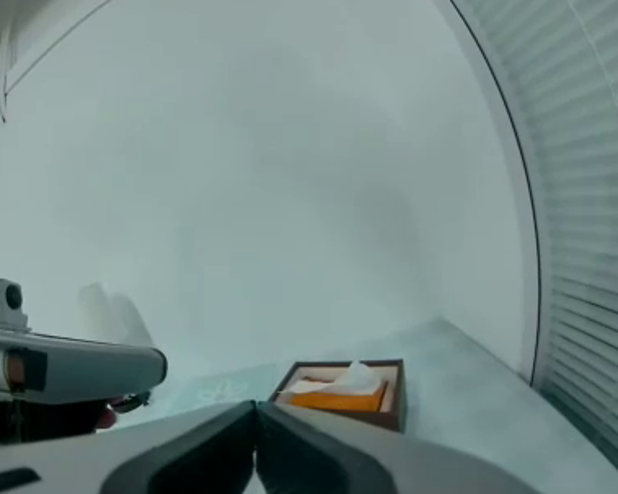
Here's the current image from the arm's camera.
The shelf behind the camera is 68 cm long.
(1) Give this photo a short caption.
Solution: Open box by a white wall
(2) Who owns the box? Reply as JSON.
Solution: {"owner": null, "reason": "can't tell from the photo"}
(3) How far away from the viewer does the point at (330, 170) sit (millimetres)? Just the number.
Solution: 604
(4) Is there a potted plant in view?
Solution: No, there isn't.
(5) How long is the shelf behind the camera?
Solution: 68 cm
